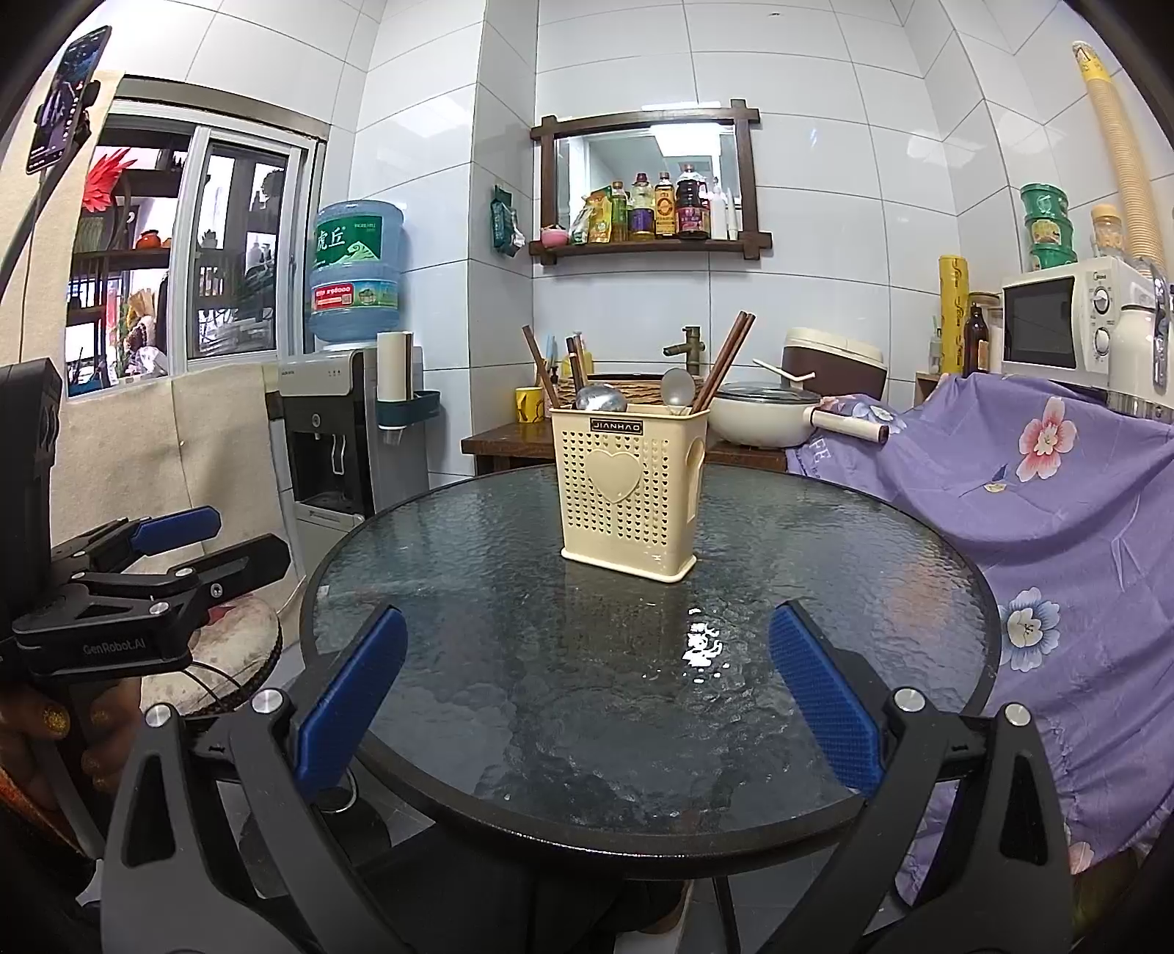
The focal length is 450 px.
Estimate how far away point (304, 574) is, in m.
1.179
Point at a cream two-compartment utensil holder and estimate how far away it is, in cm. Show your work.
Position in the image: (629, 472)
Endpoints: (559, 484), (698, 496)
Size in pixels = √((698 − 559)² + (496 − 484)²) = 140 px
Physical size ≈ 13.7 cm
Distance from the camera = focal length × physical size / size in pixels = 450 × 13.7 / 140 = 44.0 cm
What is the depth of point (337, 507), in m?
1.081
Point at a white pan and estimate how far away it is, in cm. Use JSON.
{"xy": [760, 415], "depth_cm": 91.9}
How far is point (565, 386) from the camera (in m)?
1.111
